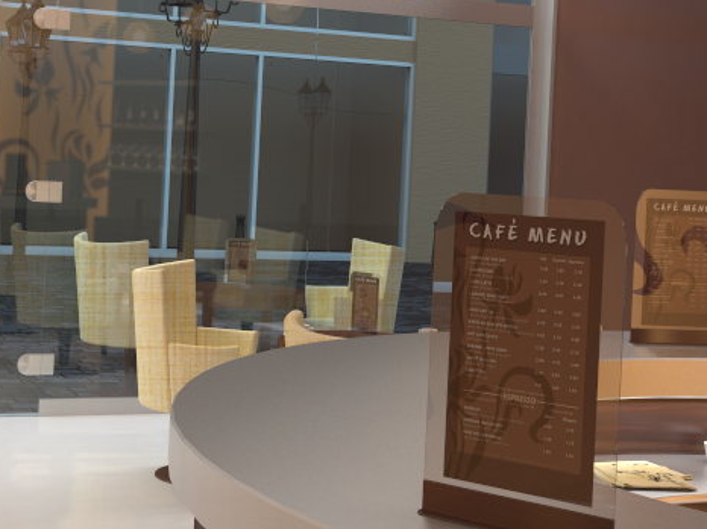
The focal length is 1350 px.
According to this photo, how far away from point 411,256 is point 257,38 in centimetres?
173

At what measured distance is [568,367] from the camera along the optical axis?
1.67m

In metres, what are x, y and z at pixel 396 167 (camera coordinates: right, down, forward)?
(0.27, -0.62, 8.59)

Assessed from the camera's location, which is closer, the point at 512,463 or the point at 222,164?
the point at 512,463

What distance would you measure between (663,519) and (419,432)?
0.56m

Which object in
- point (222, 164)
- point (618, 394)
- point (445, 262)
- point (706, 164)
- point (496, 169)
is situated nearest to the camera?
point (618, 394)

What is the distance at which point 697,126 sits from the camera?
762 centimetres

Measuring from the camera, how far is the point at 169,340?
6233 mm

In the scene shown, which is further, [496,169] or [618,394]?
[496,169]

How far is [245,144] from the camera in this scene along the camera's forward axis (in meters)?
8.14

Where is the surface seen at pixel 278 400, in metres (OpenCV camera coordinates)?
(-0.14, 0.25, 2.51)

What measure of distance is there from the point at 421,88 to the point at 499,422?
23.0ft

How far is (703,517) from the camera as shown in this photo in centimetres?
185

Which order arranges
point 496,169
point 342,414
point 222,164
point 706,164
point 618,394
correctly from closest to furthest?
point 618,394, point 342,414, point 706,164, point 222,164, point 496,169

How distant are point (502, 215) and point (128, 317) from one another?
6408 millimetres

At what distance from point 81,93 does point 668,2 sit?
3443mm

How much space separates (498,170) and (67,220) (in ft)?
9.47

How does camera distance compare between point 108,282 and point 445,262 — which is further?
point 108,282

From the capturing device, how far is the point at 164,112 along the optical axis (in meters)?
7.90

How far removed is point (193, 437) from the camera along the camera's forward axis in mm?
2144

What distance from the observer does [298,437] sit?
2.20 metres

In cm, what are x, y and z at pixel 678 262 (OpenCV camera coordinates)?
(87, -1, 371)

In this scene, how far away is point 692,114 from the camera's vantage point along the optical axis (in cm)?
766
